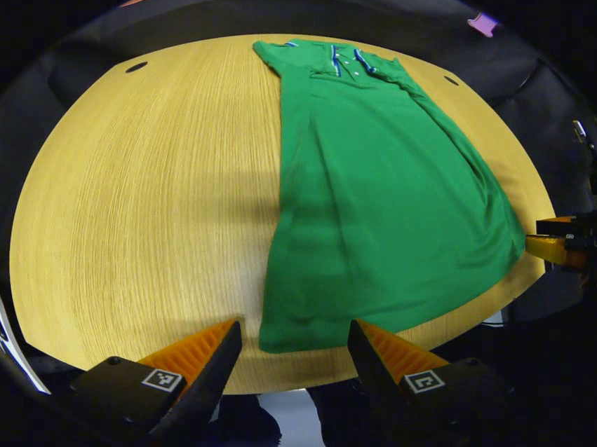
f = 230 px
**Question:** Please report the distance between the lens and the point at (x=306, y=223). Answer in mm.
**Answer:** Estimated at 212 millimeters.

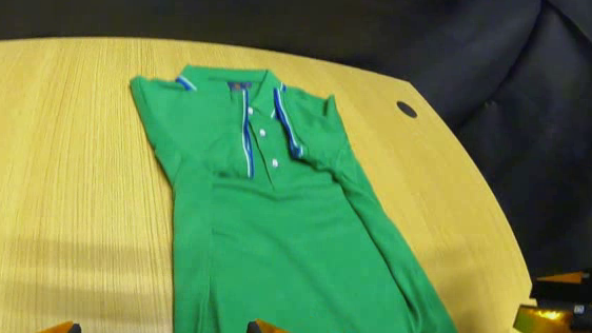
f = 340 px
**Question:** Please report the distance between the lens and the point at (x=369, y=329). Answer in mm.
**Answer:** Estimated at 329 millimeters.

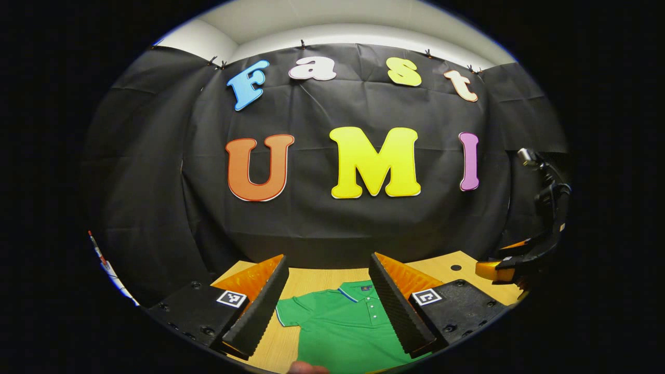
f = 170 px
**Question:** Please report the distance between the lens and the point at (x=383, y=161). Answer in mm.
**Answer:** Estimated at 577 millimeters.

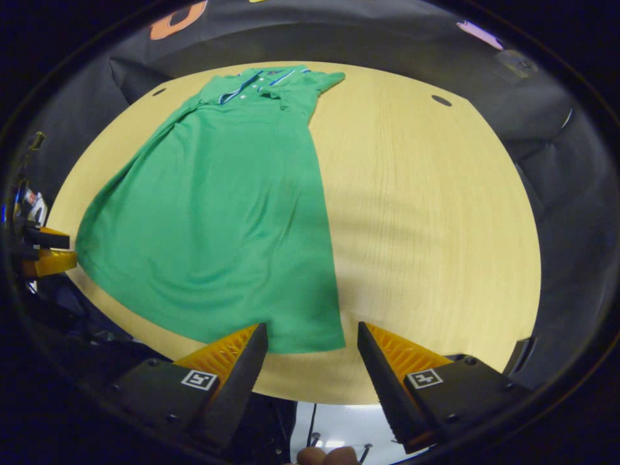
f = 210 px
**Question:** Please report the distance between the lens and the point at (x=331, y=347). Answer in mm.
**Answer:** Estimated at 136 millimeters.

